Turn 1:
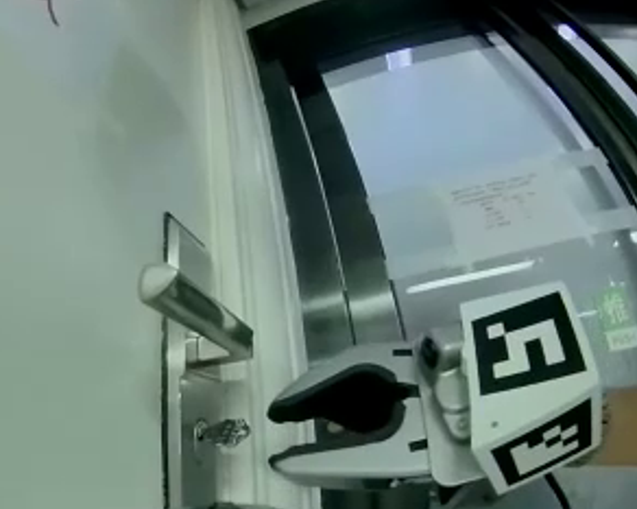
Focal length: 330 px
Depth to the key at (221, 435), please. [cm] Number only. 21.9
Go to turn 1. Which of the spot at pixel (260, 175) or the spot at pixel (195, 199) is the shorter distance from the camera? spot at pixel (195, 199)
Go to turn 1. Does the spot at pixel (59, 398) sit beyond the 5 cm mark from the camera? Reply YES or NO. YES
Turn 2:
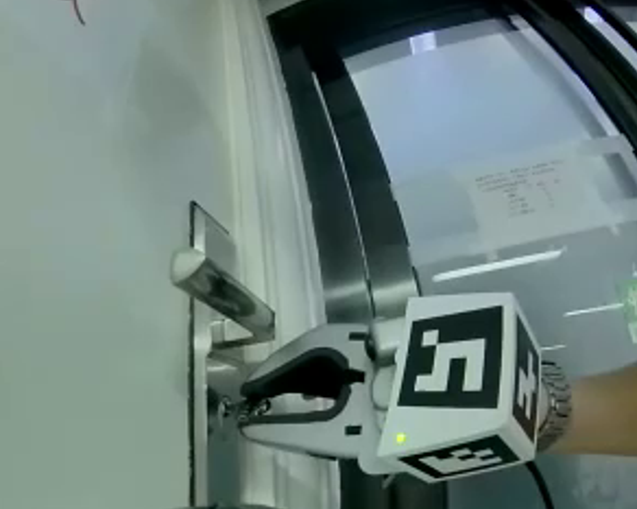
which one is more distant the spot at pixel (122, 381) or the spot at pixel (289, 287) spot at pixel (289, 287)
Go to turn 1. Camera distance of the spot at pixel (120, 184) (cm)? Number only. 23.2
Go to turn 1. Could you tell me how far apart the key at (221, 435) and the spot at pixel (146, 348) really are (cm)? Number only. 9.1
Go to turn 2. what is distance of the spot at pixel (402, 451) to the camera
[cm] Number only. 14.1
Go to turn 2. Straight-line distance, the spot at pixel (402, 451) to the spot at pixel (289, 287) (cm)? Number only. 27.7
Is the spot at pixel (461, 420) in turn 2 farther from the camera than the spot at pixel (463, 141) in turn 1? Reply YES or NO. NO
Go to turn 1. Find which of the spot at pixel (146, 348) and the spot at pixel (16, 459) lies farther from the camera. spot at pixel (146, 348)
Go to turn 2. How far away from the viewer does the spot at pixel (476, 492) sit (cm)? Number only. 54.4
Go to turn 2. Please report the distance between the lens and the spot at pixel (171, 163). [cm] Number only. 29.6
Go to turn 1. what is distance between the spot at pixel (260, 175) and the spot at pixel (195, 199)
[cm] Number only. 16.3
